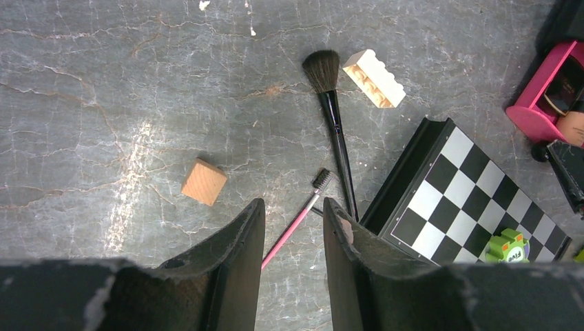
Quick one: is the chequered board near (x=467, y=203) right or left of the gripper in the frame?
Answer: Right
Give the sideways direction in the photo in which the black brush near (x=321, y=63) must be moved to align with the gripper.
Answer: Left
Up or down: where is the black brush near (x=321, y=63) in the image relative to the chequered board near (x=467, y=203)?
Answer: Up
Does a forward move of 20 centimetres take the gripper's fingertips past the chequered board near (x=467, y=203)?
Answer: Yes
